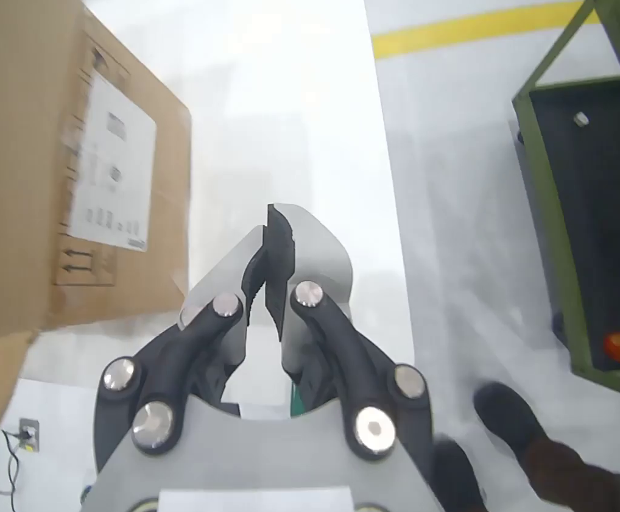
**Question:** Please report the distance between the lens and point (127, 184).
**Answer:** About 22.4 cm

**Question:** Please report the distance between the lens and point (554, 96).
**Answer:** About 71.0 cm

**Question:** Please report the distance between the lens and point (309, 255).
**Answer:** About 10.4 cm

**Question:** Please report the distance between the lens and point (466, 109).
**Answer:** About 90.3 cm

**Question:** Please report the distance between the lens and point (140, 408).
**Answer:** About 6.1 cm

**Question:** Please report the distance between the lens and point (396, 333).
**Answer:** About 26.7 cm

